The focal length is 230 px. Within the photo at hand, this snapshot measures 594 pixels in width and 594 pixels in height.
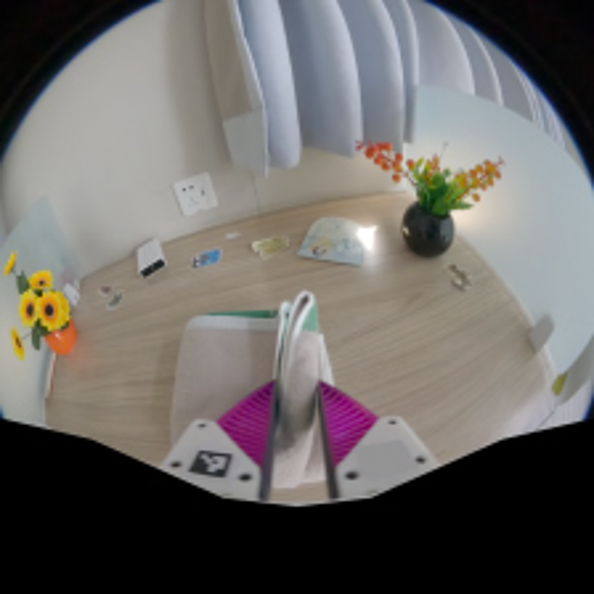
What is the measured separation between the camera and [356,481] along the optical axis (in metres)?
0.059

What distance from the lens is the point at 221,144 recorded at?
15.22 inches

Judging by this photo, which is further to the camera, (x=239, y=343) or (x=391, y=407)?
(x=239, y=343)

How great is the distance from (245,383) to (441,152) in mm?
722

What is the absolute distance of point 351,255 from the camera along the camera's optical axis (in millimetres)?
391

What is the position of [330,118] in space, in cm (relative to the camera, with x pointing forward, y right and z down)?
(30.7, 5.6, -30.5)

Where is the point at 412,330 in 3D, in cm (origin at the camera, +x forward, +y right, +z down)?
(28.5, 15.5, 4.6)

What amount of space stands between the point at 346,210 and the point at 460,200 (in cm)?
27.2

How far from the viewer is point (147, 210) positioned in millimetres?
437

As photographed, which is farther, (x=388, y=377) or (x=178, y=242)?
(x=178, y=242)

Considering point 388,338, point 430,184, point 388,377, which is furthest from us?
point 430,184

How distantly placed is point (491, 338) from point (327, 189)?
0.476m

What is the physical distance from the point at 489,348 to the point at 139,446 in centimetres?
50.5

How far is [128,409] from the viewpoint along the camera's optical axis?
0.765ft

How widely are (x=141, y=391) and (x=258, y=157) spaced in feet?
1.225

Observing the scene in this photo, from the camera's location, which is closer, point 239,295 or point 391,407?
point 391,407

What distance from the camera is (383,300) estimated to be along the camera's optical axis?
0.324 m

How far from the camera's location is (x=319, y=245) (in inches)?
16.42

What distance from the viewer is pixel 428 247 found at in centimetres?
34.7

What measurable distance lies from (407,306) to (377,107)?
1.189ft

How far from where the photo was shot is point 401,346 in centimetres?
27.1

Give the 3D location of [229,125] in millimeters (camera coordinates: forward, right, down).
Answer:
(302, -116, -290)

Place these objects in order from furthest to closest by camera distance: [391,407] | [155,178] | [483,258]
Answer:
[155,178] > [483,258] > [391,407]
